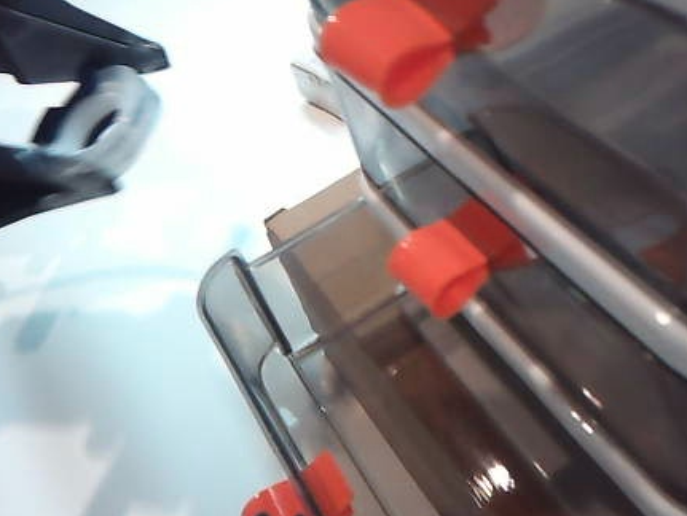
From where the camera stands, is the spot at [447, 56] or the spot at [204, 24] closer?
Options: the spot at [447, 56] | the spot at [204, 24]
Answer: the spot at [447, 56]
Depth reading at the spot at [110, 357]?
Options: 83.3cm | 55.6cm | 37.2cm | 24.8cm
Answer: 37.2cm
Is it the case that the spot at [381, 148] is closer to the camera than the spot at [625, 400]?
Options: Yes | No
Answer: No
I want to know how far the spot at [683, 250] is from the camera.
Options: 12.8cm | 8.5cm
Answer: 8.5cm
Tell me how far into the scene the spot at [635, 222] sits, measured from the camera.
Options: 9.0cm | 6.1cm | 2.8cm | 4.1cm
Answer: 9.0cm
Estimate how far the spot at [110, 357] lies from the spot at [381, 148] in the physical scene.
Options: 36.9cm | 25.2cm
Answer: 25.2cm
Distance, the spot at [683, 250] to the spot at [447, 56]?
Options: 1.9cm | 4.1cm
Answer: 4.1cm
